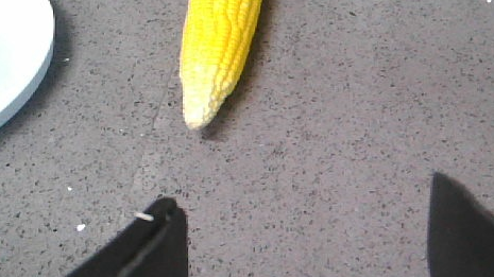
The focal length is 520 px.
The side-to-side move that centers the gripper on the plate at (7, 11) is 22.6 cm left.
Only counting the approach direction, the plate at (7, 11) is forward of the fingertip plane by 29.3 cm.
